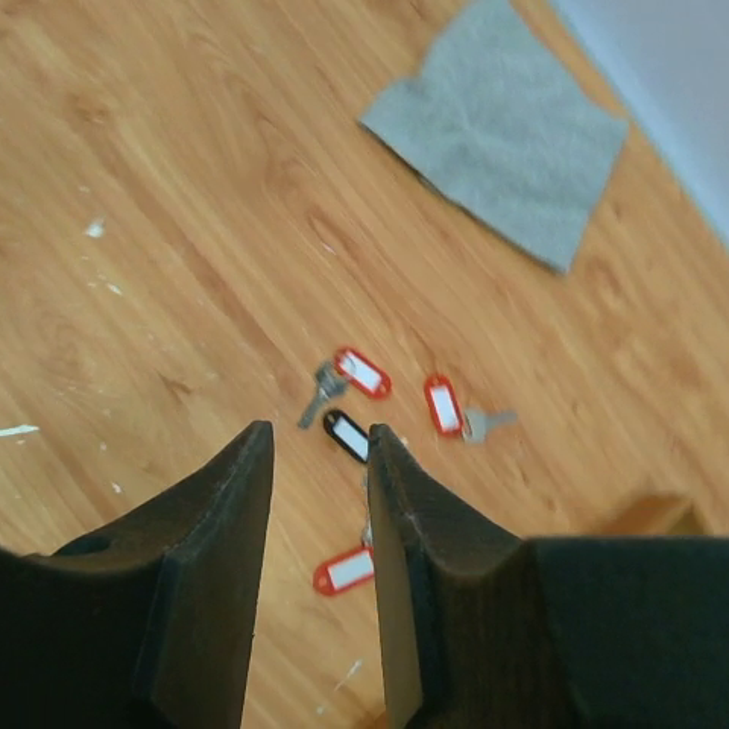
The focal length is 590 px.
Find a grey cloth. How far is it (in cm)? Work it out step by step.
Pixel: (495, 125)
Edges: (427, 55), (595, 201)
Size in the image = √((595 − 427)² + (201 − 55)²) = 223 px
Actual size ≈ 19.1 cm
Depth = focal length × actual size / size in the image = 590 × 19.1 / 223 = 50.5 cm
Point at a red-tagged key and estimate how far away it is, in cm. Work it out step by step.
Pixel: (354, 365)
Edges: (337, 352), (388, 394)
Size in the image = √((388 − 337)² + (394 − 352)²) = 66 px
Actual size ≈ 4.7 cm
Depth = focal length × actual size / size in the image = 590 × 4.7 / 66 = 42.0 cm
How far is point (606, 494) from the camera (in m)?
0.476
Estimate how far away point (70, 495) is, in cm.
34.7
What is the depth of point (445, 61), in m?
0.469
